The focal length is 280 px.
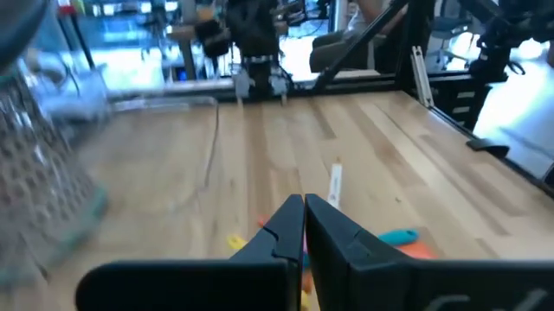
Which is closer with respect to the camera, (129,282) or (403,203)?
(129,282)

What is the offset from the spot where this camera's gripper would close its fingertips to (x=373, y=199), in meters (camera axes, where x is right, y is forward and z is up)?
(0.118, 0.270, -0.037)

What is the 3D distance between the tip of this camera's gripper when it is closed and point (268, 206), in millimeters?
272

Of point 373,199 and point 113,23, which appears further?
point 113,23

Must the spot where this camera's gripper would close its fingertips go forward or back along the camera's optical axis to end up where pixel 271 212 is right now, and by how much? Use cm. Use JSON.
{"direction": "forward", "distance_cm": 25.8}

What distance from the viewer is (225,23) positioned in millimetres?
476

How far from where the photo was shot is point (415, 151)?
47.3 centimetres

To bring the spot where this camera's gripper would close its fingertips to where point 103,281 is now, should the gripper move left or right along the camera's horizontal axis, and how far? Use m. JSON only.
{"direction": "left", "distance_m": 0.032}

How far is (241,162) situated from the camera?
466mm

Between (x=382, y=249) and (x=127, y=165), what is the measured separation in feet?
1.624

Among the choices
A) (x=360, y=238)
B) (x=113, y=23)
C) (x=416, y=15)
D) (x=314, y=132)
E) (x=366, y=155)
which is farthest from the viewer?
(x=113, y=23)

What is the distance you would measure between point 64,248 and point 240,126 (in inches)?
13.88

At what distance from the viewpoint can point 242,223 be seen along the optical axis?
353 millimetres

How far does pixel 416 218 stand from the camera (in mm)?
347

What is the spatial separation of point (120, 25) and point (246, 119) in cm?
419.2

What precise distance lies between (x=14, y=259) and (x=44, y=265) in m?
0.026

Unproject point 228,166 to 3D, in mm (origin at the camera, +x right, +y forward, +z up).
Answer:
(-83, 458, -13)

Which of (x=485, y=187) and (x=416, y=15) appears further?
(x=416, y=15)

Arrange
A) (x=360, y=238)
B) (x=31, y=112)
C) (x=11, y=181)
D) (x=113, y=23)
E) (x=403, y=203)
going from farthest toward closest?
1. (x=113, y=23)
2. (x=403, y=203)
3. (x=31, y=112)
4. (x=11, y=181)
5. (x=360, y=238)

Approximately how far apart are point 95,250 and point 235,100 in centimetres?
45.4

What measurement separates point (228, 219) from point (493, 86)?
78.6 cm

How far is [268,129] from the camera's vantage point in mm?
561

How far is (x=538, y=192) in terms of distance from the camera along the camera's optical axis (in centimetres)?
37.6

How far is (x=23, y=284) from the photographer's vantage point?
290 millimetres

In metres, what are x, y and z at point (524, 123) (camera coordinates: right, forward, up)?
(1.920, 2.170, 0.275)

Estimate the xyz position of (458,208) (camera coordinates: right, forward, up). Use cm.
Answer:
(23.1, 35.8, -6.5)

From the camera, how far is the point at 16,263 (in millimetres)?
278
